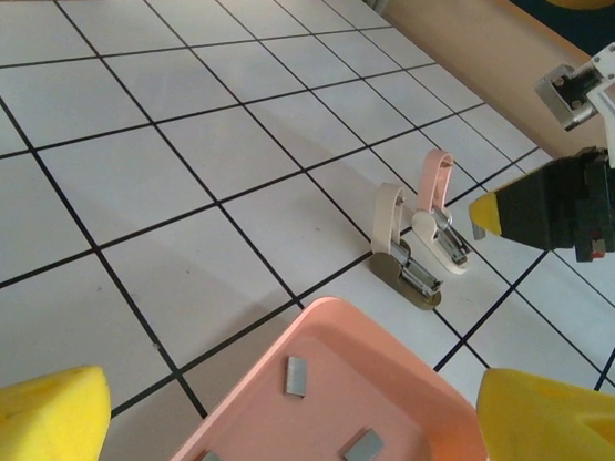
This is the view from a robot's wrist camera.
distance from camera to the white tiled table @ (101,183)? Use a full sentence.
The distance from the camera to the white tiled table @ (101,183) is 12.5 in.

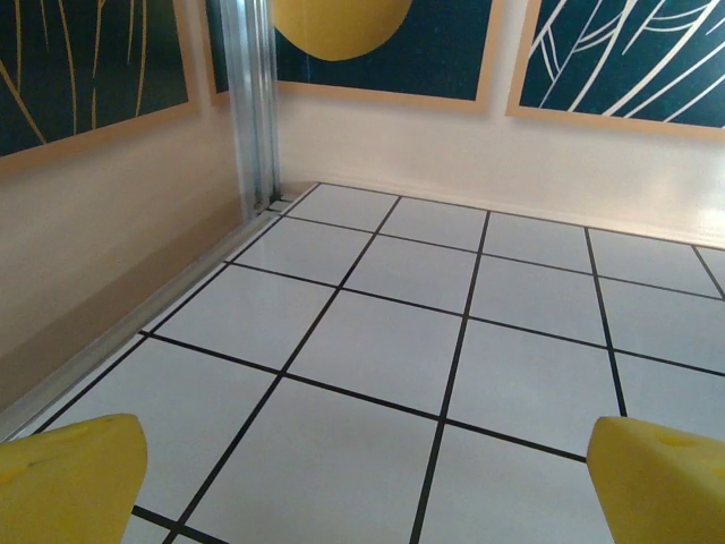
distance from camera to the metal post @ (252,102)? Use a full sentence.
The distance from the camera to the metal post @ (252,102) is 19.2 in.

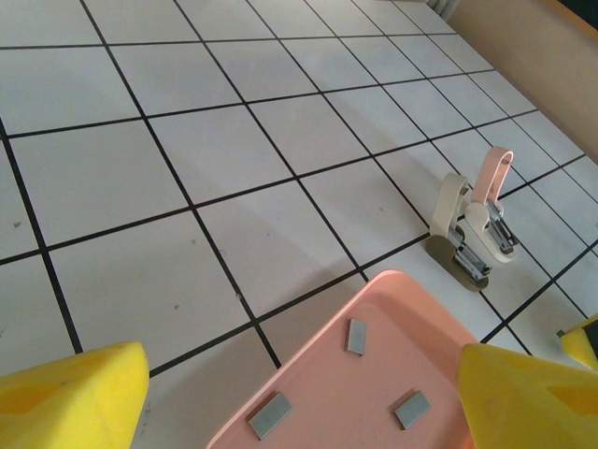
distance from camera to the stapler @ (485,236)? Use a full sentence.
The distance from the camera to the stapler @ (485,236) is 14.5 in.

